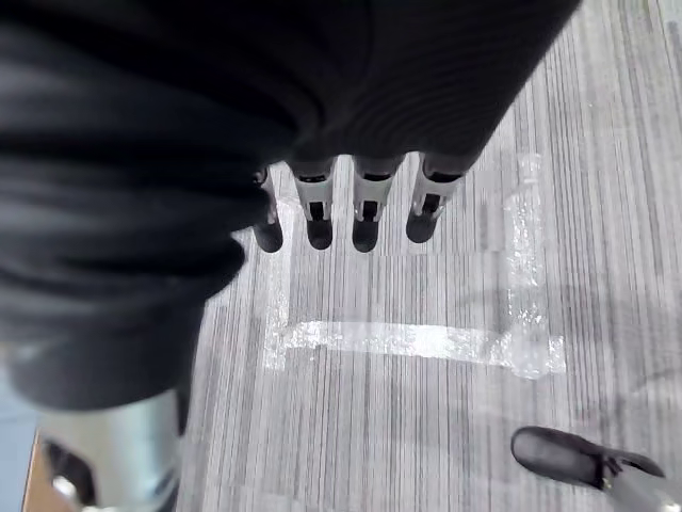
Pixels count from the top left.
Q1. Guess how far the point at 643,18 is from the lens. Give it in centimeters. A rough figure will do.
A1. 52 centimeters.

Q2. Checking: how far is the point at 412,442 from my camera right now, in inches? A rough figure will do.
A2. 23 inches.

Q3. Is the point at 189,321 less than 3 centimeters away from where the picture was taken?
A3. No.

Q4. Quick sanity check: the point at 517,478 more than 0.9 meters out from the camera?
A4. No.

